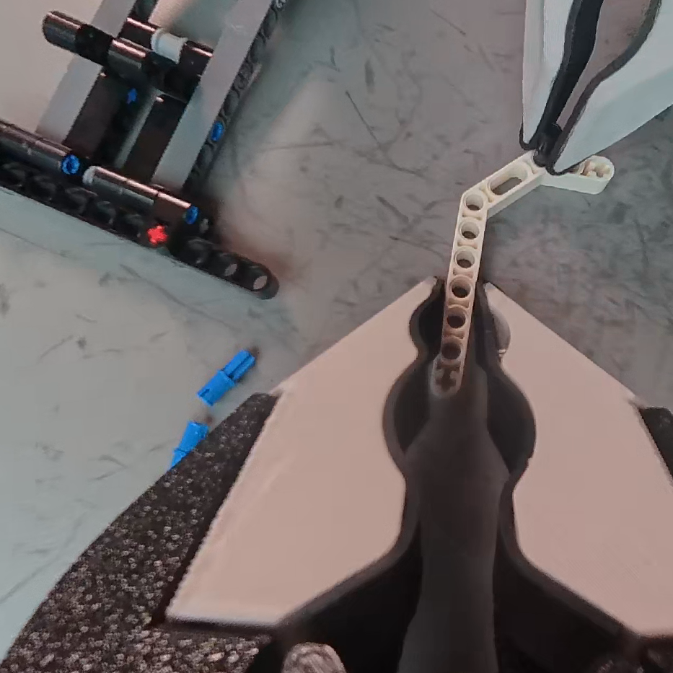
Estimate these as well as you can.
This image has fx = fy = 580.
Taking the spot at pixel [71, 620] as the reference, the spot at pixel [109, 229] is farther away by 0.085 m.
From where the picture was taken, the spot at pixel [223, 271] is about 0.154 m away.
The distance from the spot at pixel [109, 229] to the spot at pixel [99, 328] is 0.025 m.
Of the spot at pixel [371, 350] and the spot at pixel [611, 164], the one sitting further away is the spot at pixel [611, 164].
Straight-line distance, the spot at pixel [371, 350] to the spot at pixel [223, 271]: 0.059 m.
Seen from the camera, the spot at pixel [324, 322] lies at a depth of 0.155 m.
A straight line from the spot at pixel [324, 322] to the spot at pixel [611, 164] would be 0.090 m long.
